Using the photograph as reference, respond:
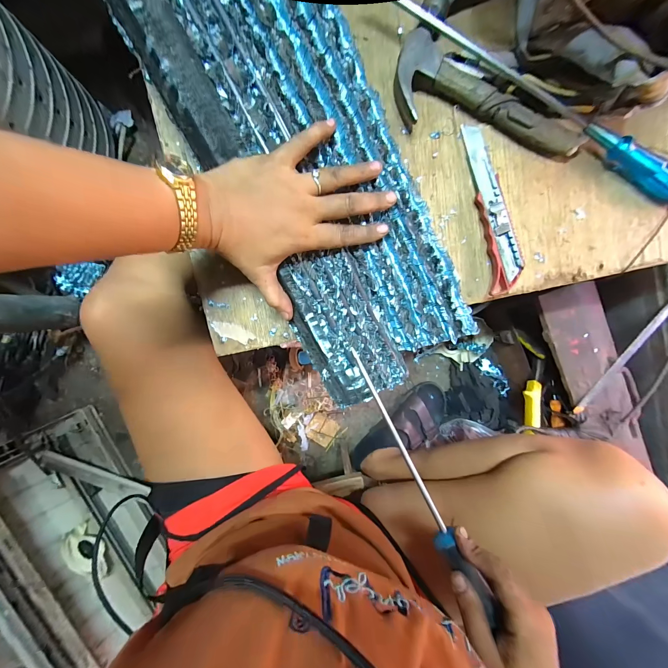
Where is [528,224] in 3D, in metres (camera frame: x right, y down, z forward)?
(0.215, -0.121, 0.316)

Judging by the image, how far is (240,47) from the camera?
23.3 cm

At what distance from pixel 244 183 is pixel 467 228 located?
0.234 metres

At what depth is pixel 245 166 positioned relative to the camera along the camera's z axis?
0.761 ft

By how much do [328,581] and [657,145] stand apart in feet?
1.690

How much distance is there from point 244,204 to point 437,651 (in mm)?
330

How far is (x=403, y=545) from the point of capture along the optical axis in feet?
1.221

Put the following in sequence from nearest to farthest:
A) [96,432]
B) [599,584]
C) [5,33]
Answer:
[599,584], [5,33], [96,432]

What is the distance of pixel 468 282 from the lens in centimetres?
32.2

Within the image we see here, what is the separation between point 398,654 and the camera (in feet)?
0.512

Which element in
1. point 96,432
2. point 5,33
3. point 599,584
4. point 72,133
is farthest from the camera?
point 96,432

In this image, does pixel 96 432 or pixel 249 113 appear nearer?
pixel 249 113

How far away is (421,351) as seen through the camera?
0.651 m

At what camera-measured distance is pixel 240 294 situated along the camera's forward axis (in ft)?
1.015

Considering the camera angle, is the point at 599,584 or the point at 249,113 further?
the point at 599,584

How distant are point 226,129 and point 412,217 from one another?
181 millimetres

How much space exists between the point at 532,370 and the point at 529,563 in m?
0.348

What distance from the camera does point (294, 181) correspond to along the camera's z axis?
235 mm

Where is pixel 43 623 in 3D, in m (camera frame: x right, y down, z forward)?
(-0.560, 0.558, 0.552)

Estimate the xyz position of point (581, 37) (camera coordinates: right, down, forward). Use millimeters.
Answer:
(218, -260, 252)

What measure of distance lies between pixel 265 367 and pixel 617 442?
682 millimetres

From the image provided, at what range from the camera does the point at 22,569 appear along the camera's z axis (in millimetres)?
546

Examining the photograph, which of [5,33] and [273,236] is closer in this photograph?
[273,236]
